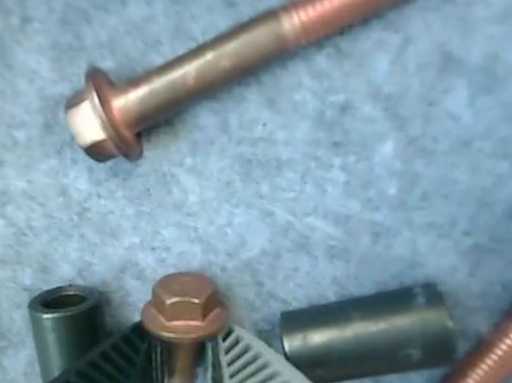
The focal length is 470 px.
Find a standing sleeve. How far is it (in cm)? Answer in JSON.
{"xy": [65, 329], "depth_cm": 10.9}
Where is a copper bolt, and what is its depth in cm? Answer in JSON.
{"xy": [185, 309], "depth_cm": 10.4}
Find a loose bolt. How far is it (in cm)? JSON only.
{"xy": [200, 74], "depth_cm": 8.8}
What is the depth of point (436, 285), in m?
0.103
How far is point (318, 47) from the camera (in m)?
0.091
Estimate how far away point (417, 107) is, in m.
0.092
